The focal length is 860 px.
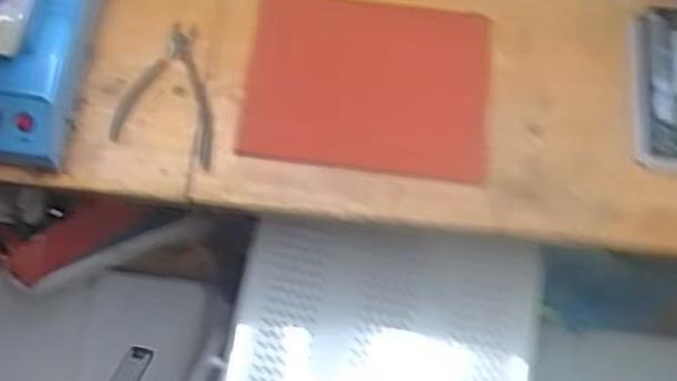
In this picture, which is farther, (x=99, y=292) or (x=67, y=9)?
(x=99, y=292)

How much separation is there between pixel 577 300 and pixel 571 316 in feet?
0.085

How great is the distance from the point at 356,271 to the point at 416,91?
0.586 meters

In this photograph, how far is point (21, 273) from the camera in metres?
1.081

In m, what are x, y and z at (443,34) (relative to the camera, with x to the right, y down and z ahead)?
(0.113, -0.168, 0.940)

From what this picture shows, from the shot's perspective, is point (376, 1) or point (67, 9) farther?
point (376, 1)

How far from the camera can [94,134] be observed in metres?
0.837

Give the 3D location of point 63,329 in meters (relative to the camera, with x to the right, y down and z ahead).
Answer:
(-0.481, 0.243, 1.482)

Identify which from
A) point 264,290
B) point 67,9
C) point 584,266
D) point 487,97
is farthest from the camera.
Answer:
point 264,290

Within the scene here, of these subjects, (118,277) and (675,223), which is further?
(118,277)

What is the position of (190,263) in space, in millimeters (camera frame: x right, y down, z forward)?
(-241, 119, 1390)

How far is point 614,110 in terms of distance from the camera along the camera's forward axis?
0.903 m

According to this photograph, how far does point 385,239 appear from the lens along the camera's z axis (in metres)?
1.443

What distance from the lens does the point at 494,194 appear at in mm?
865

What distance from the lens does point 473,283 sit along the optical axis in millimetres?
1431

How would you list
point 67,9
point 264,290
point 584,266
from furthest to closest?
point 264,290
point 584,266
point 67,9

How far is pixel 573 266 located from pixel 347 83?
0.422 metres

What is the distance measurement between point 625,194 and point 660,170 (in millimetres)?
45

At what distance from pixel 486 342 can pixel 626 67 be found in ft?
2.053

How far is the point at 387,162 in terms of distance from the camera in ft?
2.843

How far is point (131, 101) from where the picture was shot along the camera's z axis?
86.1cm

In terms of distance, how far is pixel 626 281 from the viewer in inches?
43.82

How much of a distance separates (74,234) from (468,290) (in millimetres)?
652
